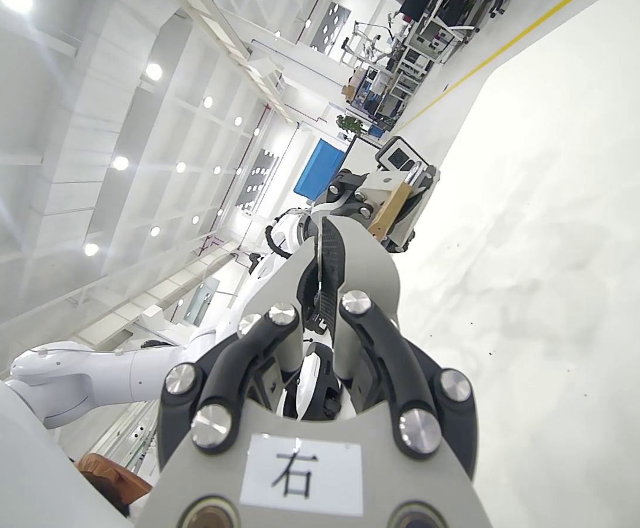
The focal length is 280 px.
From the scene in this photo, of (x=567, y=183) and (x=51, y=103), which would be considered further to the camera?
(x=51, y=103)

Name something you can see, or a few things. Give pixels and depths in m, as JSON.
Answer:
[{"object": "padlock", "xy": [387, 208], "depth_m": 0.178}, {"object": "thin key", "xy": [320, 259], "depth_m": 0.114}]

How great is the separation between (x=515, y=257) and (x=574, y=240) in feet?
0.19

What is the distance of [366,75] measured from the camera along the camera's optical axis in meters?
5.25

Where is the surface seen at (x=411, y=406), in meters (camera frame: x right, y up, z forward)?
(0.020, -0.031, 0.065)

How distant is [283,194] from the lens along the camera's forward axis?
21.469 feet

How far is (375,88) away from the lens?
536.2cm

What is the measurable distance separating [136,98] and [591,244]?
4809mm

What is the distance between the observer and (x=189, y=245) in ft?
21.08

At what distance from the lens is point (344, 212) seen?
0.23 m

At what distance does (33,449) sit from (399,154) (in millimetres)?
558

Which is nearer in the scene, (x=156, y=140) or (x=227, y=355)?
(x=227, y=355)

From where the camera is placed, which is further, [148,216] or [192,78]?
[148,216]

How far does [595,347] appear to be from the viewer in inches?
6.98

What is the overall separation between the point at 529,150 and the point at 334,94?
5.95 metres

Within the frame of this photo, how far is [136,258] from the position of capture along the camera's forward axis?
16.827 ft

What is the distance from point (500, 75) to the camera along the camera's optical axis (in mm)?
463

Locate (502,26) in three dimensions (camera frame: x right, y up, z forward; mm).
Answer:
(1951, 2491, 2701)
